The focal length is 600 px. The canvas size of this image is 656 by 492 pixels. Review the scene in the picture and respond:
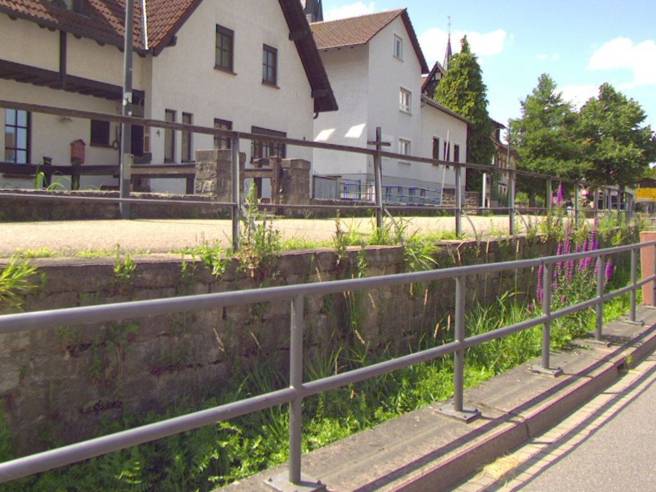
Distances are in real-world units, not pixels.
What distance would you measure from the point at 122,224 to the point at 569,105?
7373 centimetres

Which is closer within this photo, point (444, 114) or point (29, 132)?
point (29, 132)

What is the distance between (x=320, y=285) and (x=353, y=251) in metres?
0.46

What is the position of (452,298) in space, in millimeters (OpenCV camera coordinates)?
(1376, 558, 7289)

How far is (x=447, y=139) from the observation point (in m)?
43.0

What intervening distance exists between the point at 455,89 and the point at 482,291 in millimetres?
42141

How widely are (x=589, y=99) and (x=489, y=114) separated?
33.6 metres

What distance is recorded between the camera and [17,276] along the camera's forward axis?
319 centimetres

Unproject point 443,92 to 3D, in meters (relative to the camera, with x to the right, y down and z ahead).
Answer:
(8.83, -11.63, 48.94)

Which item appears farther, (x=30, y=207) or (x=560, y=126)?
(x=560, y=126)

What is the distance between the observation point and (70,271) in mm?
3505

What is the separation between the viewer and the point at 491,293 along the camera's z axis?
8.28 m

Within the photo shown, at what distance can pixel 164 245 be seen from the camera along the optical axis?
4661 mm

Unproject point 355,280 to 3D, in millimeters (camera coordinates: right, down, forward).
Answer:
(192, 252, 4756)

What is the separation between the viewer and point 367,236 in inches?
254

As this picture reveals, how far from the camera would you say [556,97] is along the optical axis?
240 feet

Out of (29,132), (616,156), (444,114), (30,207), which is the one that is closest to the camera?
(30,207)

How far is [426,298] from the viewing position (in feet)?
21.6

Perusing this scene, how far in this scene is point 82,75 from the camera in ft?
43.5

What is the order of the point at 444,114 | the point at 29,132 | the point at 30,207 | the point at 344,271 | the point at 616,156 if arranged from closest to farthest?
the point at 344,271 < the point at 30,207 < the point at 29,132 < the point at 444,114 < the point at 616,156

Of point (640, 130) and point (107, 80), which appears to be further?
point (640, 130)

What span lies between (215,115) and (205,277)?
13.8 meters

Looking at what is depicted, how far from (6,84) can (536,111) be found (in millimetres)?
67319
